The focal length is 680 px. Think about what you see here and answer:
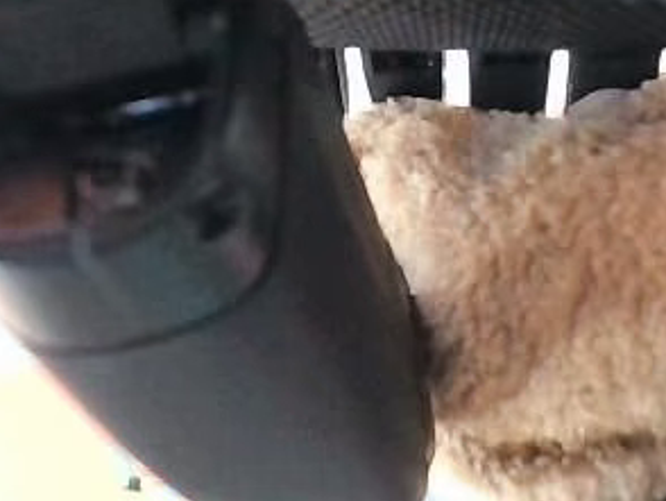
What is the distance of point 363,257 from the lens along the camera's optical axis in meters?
0.074

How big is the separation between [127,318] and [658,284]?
2.34 inches

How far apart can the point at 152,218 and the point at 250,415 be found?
0.027 metres

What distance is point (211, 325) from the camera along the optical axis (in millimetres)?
65

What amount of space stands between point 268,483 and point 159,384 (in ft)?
0.069

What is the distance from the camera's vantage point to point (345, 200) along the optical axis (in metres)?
0.070

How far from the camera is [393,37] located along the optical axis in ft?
0.269

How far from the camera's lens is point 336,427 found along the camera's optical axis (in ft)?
0.257

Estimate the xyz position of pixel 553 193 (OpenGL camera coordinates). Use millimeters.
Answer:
(27, 7, -81)

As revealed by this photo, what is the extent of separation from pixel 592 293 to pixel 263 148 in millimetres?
46

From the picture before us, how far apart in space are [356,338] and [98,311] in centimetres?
2.5

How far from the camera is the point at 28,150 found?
0.062 metres

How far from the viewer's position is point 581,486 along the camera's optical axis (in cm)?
8.5

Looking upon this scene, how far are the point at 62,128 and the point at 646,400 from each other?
0.231 feet

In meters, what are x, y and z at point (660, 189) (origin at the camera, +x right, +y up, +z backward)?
(0.041, 0.008, -0.080)

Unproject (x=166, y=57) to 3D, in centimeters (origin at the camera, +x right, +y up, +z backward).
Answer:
(-1.3, 1.6, -5.8)

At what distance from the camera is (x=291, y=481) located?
0.271 feet

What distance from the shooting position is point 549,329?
0.082 meters
